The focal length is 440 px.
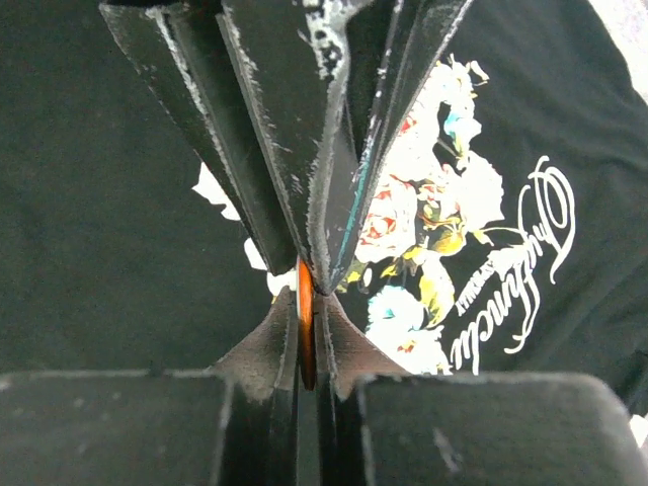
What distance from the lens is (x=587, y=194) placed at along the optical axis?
0.350m

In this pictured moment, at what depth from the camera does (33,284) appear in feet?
0.589

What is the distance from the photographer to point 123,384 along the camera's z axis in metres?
0.034

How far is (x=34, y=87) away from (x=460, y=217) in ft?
0.801

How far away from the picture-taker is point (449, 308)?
0.921 feet

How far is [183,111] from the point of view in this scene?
99 millimetres

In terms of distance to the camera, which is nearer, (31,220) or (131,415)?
(131,415)

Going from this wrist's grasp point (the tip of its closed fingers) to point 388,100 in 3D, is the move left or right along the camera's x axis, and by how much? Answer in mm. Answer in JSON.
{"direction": "right", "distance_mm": 17}

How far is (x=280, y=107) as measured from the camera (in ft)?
0.254

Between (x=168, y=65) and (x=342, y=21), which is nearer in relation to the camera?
(x=342, y=21)

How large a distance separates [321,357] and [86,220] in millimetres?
150

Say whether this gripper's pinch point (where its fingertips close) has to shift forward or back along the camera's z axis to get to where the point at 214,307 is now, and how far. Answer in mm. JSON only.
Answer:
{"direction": "forward", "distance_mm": 65}

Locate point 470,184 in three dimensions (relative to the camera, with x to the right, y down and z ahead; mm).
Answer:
(98, -39, 296)

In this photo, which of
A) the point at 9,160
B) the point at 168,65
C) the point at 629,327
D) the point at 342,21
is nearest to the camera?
the point at 342,21

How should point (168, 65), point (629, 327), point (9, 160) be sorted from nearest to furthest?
1. point (168, 65)
2. point (9, 160)
3. point (629, 327)

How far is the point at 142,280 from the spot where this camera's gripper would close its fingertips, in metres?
0.093

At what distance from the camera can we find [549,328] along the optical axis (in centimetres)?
32.2

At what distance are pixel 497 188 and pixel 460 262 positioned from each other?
0.206 feet

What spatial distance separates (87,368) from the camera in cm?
18.7

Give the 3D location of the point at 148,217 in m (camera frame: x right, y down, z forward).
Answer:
(-0.082, -0.012, 0.202)

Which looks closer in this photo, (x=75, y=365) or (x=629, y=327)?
(x=75, y=365)

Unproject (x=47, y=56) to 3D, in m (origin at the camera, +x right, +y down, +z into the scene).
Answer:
(-0.121, -0.081, 0.186)

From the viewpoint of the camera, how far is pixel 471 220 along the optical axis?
0.966 feet

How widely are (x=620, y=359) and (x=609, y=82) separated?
0.229m

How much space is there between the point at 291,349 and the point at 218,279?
0.435 ft

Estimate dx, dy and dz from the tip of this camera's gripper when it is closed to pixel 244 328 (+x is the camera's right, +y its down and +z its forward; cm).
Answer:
(-3.5, 2.6, 7.1)

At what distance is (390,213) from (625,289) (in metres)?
0.228
